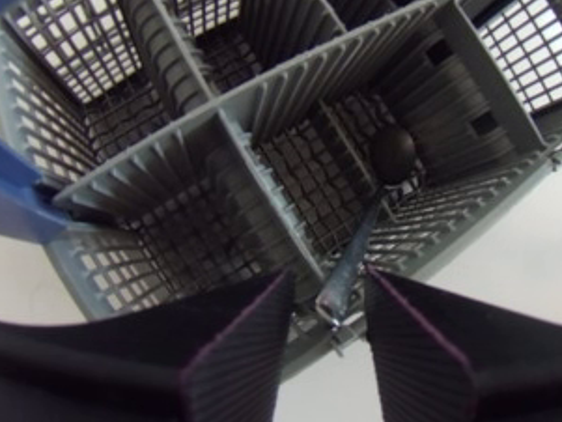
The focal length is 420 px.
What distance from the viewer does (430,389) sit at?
0.056 metres

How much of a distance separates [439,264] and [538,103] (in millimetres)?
137

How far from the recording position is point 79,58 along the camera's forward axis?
0.168m

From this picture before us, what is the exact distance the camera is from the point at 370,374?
23.5 cm

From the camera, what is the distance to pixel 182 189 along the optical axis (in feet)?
0.679

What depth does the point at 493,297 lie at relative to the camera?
0.250 meters

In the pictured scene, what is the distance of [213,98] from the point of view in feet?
0.402

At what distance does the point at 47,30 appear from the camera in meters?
0.132

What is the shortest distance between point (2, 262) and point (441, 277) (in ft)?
0.869

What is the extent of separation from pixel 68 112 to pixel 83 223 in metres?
0.079

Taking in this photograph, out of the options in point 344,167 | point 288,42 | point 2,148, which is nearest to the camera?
point 2,148

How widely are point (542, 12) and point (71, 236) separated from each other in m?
0.215

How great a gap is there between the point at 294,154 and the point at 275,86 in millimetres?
97

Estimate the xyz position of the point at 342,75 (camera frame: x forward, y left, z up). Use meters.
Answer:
(0.162, -0.024, 0.054)

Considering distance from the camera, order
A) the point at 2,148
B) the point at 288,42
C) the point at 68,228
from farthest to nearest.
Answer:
the point at 288,42 > the point at 68,228 > the point at 2,148

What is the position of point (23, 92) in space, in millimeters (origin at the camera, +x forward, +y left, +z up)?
(124, 91, 38)

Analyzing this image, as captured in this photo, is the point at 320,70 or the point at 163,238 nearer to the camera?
the point at 320,70

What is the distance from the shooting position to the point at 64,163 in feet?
0.469

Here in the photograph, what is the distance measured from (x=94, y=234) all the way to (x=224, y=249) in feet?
0.310

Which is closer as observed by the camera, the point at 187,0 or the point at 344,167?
the point at 187,0

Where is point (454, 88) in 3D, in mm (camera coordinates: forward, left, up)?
(160, -72, 50)

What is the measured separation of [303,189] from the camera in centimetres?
22.5

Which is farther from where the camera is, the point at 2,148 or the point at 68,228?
the point at 68,228
